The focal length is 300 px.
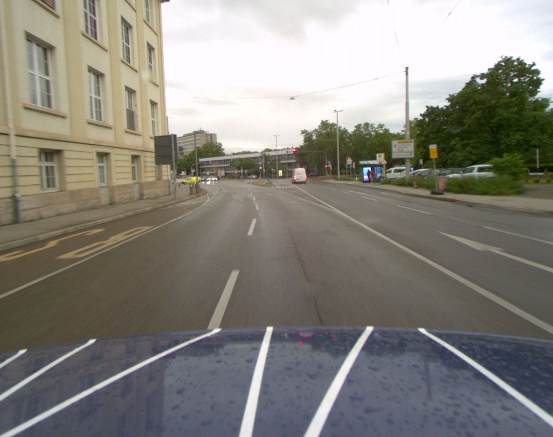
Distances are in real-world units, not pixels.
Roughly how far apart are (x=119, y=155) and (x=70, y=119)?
4.62 metres

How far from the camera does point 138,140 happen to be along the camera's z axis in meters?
21.0

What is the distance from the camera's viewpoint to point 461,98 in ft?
155

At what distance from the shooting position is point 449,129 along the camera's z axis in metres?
51.3

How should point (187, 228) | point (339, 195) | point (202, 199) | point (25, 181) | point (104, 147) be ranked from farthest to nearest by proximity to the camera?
point (202, 199) > point (339, 195) > point (104, 147) > point (25, 181) > point (187, 228)

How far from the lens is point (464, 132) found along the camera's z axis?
164 feet

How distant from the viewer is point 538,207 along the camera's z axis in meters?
11.5

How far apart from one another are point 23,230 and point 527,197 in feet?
69.9

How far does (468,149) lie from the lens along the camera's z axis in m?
46.4

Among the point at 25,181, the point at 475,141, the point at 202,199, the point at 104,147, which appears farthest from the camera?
the point at 475,141

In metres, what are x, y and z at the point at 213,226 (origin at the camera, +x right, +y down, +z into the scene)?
(-2.23, 0.23, 10.46)

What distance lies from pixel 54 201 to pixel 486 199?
20.2m

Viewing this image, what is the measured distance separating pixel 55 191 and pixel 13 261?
8.05 metres

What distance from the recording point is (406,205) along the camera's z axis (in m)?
14.8

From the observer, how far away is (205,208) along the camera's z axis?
55.4ft

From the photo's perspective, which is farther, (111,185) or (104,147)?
(111,185)

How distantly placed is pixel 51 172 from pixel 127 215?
4.05 m

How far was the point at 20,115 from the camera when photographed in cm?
1108

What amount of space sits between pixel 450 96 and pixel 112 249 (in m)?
64.0

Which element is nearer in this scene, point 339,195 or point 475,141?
point 339,195

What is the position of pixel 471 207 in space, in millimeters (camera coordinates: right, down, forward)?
(8898, -580, 13798)

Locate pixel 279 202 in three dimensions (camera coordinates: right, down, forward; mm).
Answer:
(124, -1087, 18065)
